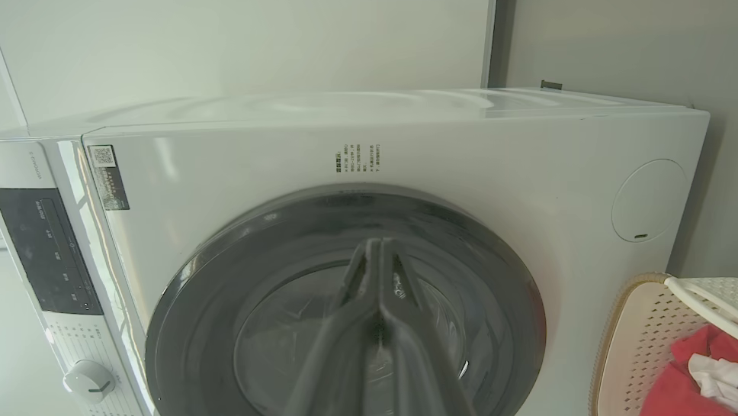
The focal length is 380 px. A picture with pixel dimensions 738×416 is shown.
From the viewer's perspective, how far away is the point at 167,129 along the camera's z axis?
1.321ft

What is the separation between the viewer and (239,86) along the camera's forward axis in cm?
99.9

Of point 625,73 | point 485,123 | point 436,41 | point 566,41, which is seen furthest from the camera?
point 436,41

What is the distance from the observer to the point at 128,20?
0.933 m

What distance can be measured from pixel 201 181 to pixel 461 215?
0.276 meters

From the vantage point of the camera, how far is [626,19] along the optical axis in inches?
24.10

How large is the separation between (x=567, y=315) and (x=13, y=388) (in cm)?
195.4

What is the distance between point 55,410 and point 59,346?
4.711 ft

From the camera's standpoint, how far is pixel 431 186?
42.6 centimetres

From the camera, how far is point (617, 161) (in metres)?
0.435

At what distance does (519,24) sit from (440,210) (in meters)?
0.803

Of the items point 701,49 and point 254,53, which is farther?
point 254,53

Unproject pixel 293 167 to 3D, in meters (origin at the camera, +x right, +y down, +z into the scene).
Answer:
(-0.078, -0.042, 0.410)

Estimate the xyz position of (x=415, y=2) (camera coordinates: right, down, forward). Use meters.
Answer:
(0.113, -0.496, 0.953)

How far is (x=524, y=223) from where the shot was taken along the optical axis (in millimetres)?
448

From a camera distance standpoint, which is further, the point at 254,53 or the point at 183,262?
the point at 254,53

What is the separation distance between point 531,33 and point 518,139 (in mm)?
647

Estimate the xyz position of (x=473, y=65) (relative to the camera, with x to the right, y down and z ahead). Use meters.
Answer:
(0.278, -0.376, 1.016)

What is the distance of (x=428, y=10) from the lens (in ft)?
3.153

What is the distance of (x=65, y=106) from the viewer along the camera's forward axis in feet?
3.245

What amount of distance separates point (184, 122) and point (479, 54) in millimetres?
819

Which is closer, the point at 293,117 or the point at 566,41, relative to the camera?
the point at 293,117

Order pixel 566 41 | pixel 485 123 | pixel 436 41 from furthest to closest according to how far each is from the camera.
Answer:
pixel 436 41
pixel 566 41
pixel 485 123
